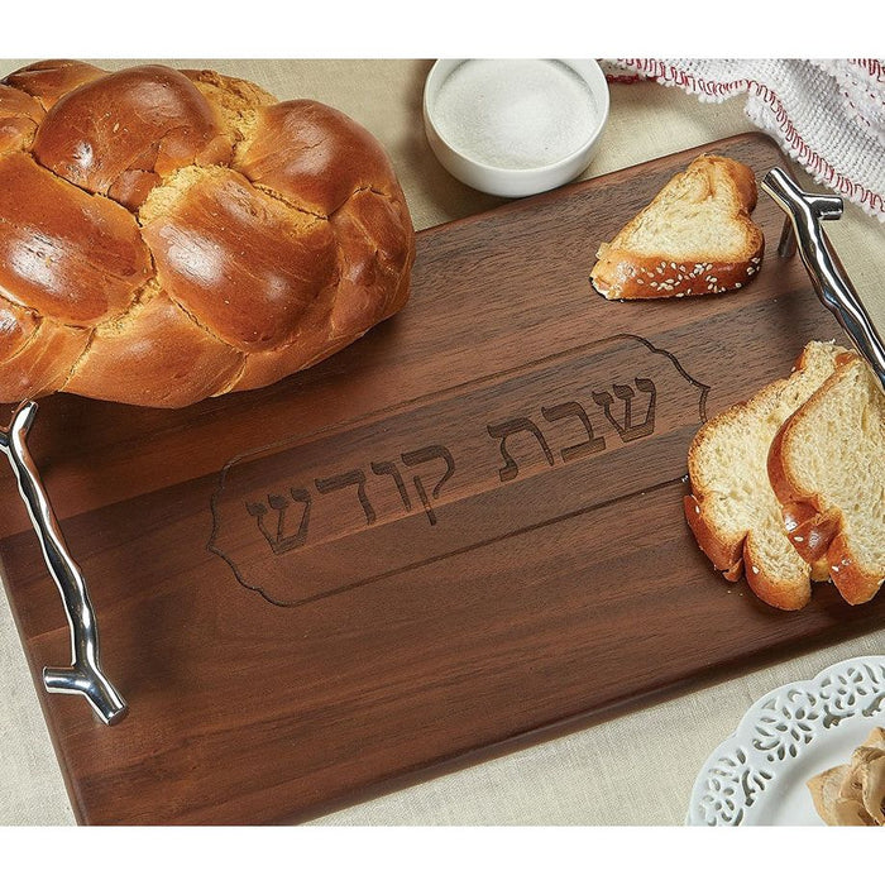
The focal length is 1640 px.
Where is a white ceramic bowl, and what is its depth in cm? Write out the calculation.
Location: (515, 122)
Opposite edges: (425, 124), (607, 119)
Span in the image = √((607 − 425)² + (124 − 119)²) = 182 px
Real span ≈ 8.1 cm
Distance from the camera = focal length × real span / span in the image = 1640 × 8.1 / 182 = 73.0 cm
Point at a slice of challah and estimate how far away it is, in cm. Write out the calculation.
Location: (747, 488)
Opposite edges: (750, 587), (811, 341)
Span in the image = √((811 − 750)² + (587 − 341)²) = 253 px
Real span ≈ 10.2 cm
Distance from the camera = focal length × real span / span in the image = 1640 × 10.2 / 253 = 66.1 cm
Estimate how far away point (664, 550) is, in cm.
66.6
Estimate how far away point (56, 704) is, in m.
0.642
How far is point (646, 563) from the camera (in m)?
0.664
